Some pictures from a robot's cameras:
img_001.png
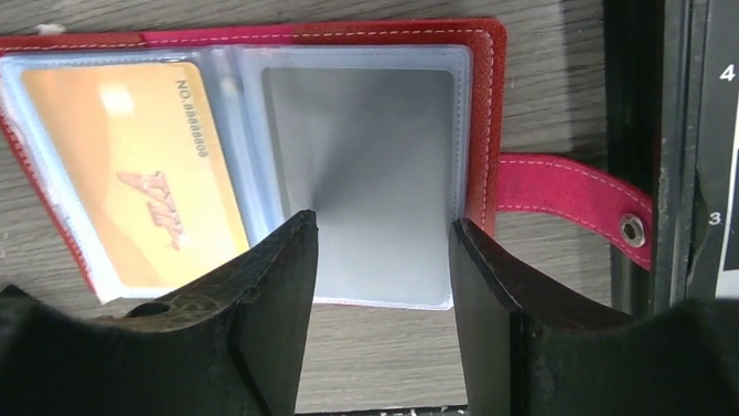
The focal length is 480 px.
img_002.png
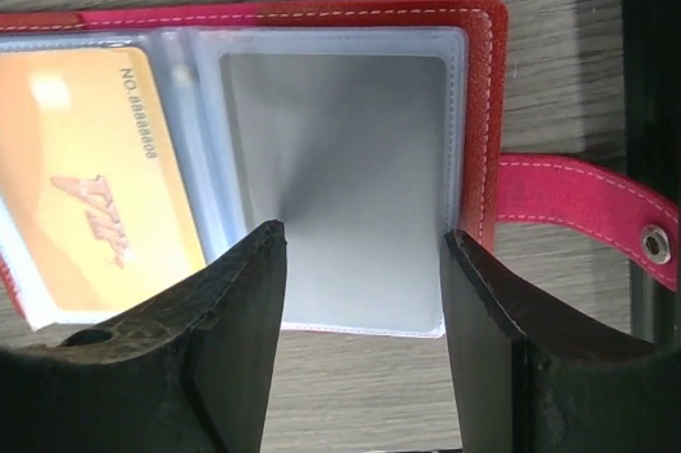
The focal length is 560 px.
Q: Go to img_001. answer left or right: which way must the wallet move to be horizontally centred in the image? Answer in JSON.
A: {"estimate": "right"}
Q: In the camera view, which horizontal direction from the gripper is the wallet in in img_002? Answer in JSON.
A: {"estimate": "left"}
